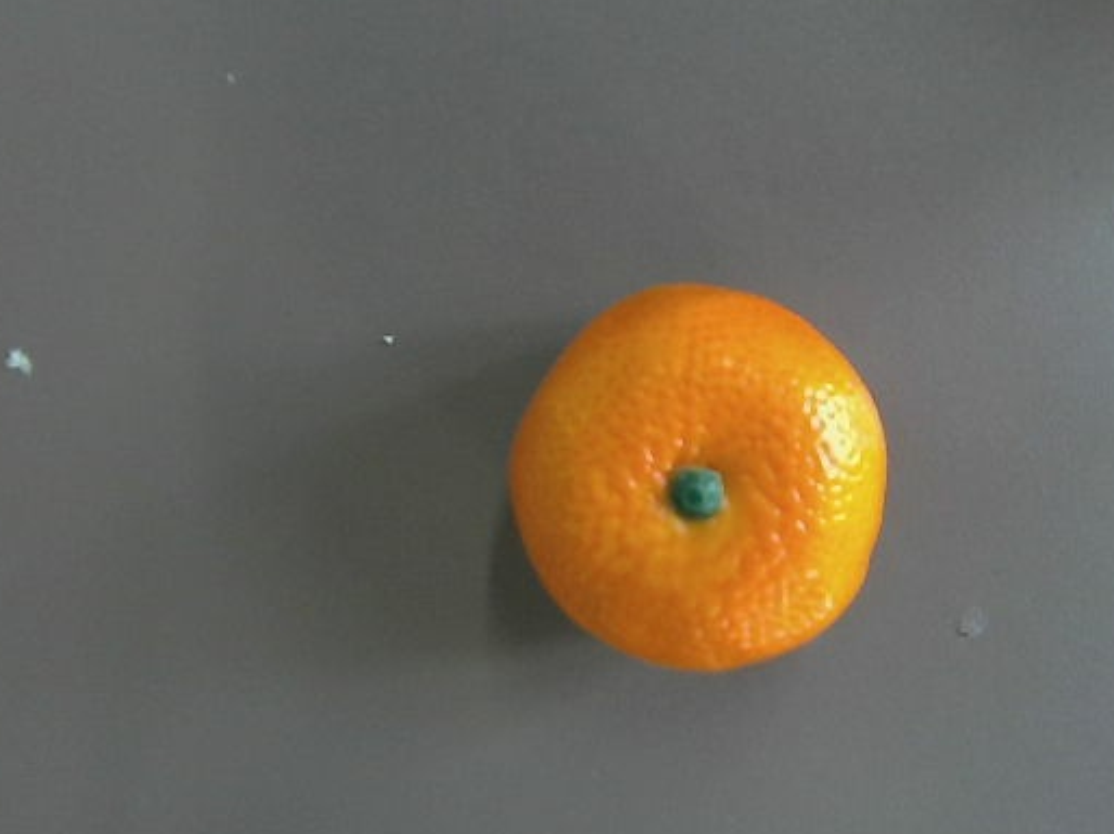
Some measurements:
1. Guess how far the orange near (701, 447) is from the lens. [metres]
0.166 m
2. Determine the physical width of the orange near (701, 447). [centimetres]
6.5 cm
